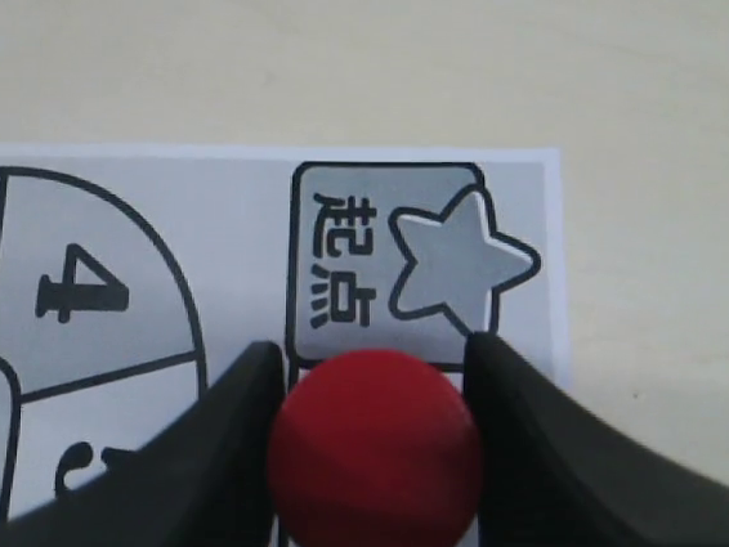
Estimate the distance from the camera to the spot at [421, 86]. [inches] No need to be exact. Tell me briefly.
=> Approximately 7 inches.
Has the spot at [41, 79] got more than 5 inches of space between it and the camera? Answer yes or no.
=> Yes
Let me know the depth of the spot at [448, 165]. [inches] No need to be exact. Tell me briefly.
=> About 6 inches.
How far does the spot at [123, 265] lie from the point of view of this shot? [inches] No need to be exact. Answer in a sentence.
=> The depth is 6 inches.
